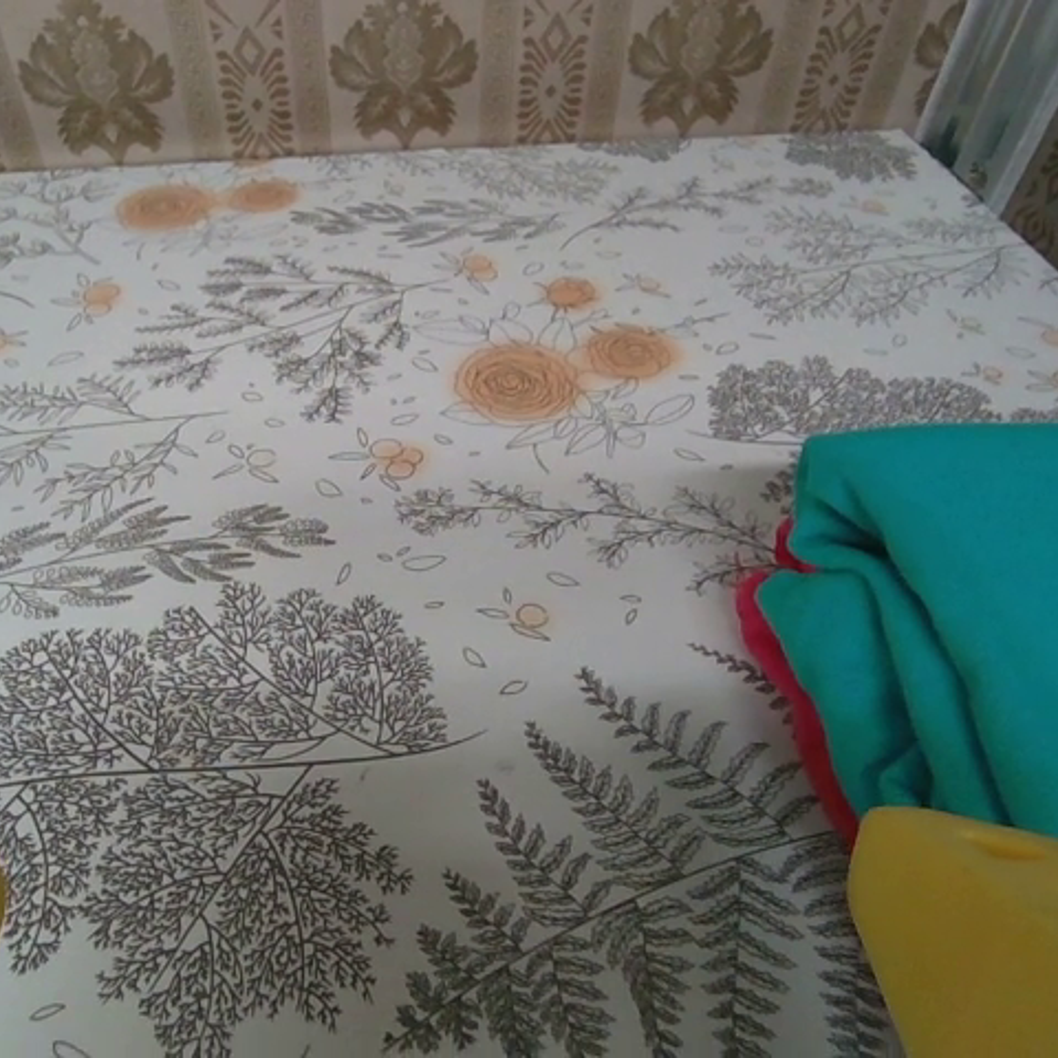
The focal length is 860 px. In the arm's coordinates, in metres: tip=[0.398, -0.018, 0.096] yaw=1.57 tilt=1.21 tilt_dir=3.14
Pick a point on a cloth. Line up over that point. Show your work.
Cloth: pixel (946, 629)
Where the gripper would land: (432, 1050)
Gap right in the image ≈ 0.086 m
Gap up in the image ≈ 0.044 m
Image right, in the arm's axes = (cos(yaw), sin(yaw)) = (cos(1.57), sin(1.57)) = (0.001, 1.000)
Image up, in the arm's axes = (-sin(yaw), cos(yaw)) = (-1.000, 0.001)
Move = gap right * image right + gap up * image up = 0.086 * (0.001, 1.000) + 0.044 * (-1.000, 0.001) = (-0.044, 0.086) m
Goal = tip + move = (0.398, -0.018) + (-0.044, 0.086) = (0.354, 0.068) m
Length of the move = sqrt((-0.044)^2 + 0.086^2) = 0.097 m
Lined up already (within 0.02 m)? 0.097 >= 0.02, so no
